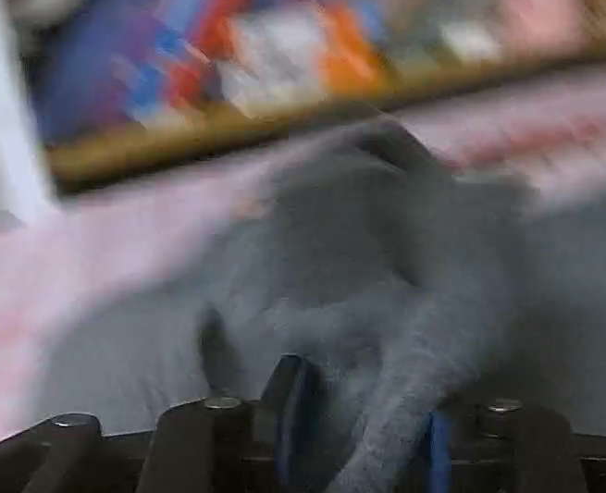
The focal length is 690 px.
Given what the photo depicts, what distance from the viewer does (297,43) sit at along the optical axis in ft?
2.060

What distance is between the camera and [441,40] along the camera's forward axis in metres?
0.705

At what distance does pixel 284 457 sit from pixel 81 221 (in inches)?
19.89

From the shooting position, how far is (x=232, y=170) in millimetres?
603

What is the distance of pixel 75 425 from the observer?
0.095 m

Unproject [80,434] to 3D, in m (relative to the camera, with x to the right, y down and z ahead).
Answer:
(-0.032, 0.027, 0.092)

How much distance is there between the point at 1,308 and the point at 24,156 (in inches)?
8.06

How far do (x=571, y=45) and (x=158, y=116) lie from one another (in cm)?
42.7

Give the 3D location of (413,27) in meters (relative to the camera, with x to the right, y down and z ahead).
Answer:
(0.114, -0.231, 0.697)

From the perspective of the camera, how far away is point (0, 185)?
66.4 cm

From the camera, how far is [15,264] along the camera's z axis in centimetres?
50.2

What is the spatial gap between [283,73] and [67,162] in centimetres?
22.2

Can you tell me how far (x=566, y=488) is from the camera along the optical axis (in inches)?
2.93

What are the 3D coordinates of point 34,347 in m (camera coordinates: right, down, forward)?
(-0.152, 0.058, 0.367)

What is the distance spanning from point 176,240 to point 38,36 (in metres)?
0.317

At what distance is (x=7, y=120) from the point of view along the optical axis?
0.572m

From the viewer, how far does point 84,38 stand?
2.121 ft
